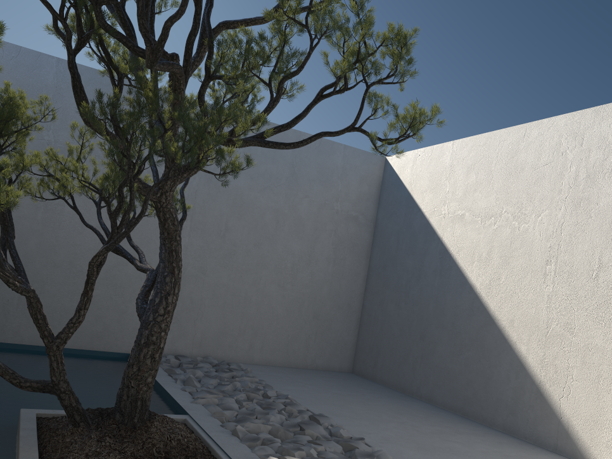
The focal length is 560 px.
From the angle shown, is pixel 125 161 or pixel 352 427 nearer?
pixel 125 161

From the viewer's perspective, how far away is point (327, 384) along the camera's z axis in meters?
5.70

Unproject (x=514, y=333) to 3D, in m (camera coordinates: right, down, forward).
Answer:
(1.80, 0.90, 4.79)

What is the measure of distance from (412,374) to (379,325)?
0.85 meters

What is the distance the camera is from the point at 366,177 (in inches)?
277

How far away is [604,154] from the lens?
439 centimetres

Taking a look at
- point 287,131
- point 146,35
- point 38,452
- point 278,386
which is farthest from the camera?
point 287,131

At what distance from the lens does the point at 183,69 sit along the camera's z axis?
102 inches

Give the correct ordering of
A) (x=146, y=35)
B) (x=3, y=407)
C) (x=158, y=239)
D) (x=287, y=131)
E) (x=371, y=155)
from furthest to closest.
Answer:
(x=371, y=155)
(x=287, y=131)
(x=158, y=239)
(x=3, y=407)
(x=146, y=35)

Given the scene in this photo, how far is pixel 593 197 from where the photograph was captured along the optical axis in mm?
4390

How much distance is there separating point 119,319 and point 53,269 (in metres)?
0.80

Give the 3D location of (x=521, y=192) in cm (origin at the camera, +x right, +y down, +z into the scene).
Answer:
(193, -33, 505)

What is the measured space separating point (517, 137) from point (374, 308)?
2.59m

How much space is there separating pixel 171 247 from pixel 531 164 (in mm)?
3437

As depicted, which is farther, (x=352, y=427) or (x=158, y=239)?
(x=158, y=239)

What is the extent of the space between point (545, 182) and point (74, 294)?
177 inches

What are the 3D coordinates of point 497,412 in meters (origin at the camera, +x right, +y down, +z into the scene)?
(1.67, 1.59, 4.76)

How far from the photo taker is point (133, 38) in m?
2.97

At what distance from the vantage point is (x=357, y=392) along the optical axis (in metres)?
5.48

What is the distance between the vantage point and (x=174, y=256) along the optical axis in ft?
10.0

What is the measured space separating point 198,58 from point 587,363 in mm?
3467

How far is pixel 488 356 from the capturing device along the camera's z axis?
498cm

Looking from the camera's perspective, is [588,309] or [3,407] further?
[588,309]
